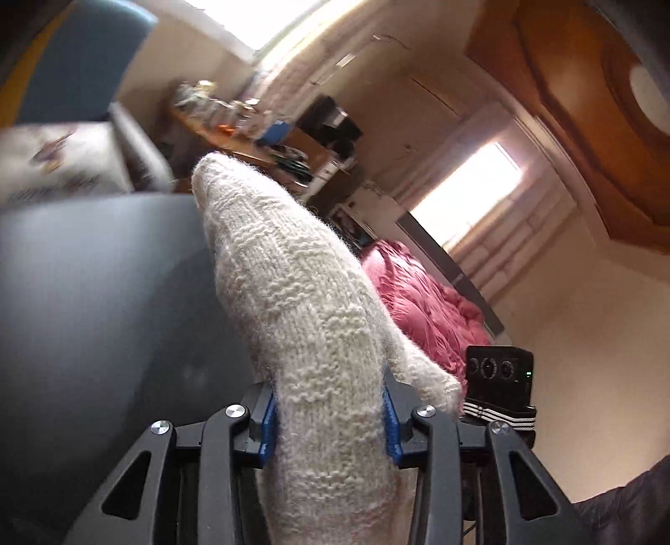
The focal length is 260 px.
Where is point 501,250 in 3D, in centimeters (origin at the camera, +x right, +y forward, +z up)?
(206.0, 257.5, 50.2)

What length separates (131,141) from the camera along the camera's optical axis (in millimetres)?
414

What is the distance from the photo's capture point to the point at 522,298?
2.666m

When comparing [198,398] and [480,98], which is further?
[480,98]

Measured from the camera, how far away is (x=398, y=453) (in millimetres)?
69

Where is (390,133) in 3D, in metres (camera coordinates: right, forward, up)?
(0.681, 2.447, 1.782)

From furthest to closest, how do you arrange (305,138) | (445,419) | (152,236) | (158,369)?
(305,138)
(152,236)
(158,369)
(445,419)

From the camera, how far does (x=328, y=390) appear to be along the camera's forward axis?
0.086 m

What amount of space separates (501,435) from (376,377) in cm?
5.3

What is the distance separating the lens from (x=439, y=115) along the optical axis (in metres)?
2.237

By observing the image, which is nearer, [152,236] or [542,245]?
[152,236]

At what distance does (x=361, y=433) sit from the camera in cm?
8.1

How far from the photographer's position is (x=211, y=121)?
0.861 m

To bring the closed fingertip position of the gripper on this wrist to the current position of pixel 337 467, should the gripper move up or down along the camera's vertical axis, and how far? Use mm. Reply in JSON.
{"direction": "down", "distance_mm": 26}

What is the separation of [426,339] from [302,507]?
107.0cm

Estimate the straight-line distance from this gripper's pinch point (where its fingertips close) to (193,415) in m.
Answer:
0.167

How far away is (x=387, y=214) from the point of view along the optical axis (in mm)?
2699

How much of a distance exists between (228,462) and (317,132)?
100.94 inches

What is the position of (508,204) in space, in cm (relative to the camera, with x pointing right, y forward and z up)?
(210.7, 237.9, 103.6)

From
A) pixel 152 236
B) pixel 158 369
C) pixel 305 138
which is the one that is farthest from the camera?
pixel 305 138

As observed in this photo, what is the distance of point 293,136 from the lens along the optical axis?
1.804 metres

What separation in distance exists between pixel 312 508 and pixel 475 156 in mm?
3260

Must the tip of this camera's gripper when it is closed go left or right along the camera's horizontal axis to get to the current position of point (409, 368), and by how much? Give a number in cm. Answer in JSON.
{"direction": "right", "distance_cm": 4.2}

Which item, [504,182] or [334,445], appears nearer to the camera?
[334,445]

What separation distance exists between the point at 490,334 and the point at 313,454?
11.196ft

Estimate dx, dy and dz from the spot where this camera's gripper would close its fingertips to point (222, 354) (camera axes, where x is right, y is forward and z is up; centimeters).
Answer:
(-12.5, 14.8, -3.8)

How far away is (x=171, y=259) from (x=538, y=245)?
141.20 inches
